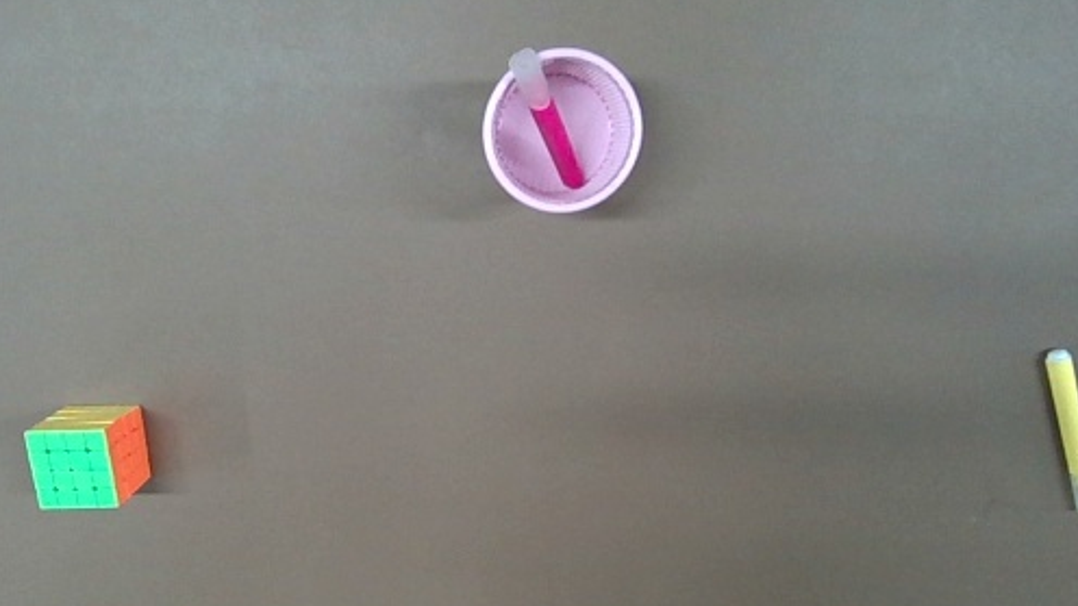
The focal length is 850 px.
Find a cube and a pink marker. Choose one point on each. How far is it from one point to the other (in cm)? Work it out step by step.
Cube: pixel (90, 461), depth ≈ 58.8 cm
Pink marker: pixel (524, 66), depth ≈ 45.4 cm
Gap in the image plane ≈ 37.2 cm
Depth gap = 58.8 − 45.4 = 13.4 cm
Total distance = √(gap in the image plane² + depth gap²) = √(37.2² + 13.4²) = 39.5 cm
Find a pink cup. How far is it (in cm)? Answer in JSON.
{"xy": [596, 103], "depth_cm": 53.9}
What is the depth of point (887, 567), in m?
0.649
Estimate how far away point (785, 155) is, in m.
0.567
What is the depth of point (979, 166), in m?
0.563
